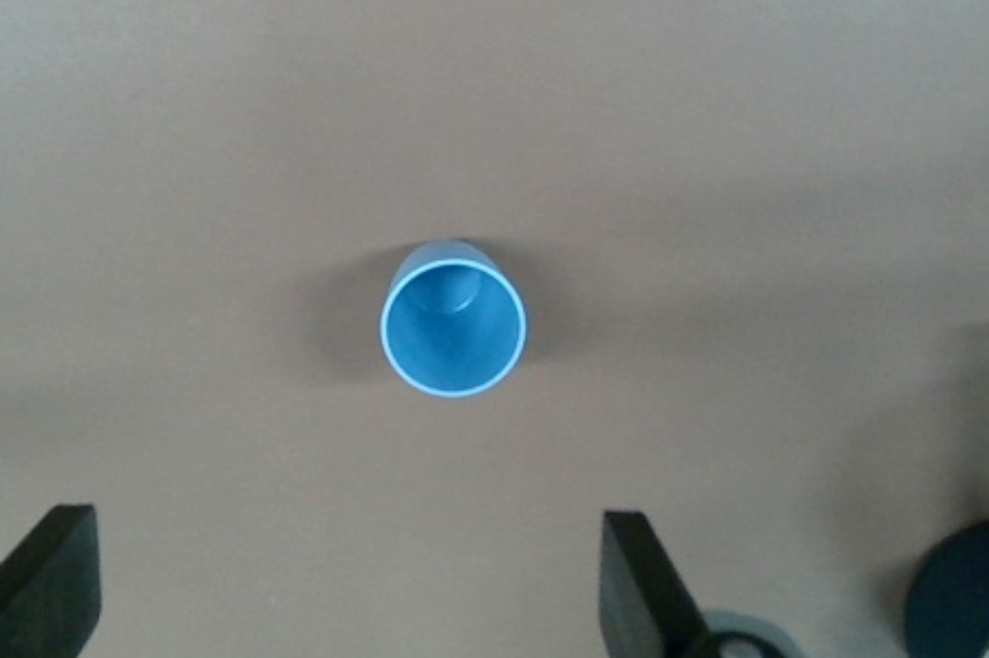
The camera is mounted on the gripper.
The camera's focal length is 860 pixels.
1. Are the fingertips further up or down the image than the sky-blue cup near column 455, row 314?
down
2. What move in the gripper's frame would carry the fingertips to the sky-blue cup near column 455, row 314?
right 1.6 inches; down 1.9 inches; forward 15.5 inches
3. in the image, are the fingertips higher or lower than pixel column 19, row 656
higher
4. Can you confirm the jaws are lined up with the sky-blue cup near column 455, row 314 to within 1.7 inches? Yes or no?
no
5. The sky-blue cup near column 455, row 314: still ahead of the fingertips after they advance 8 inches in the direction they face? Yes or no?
yes
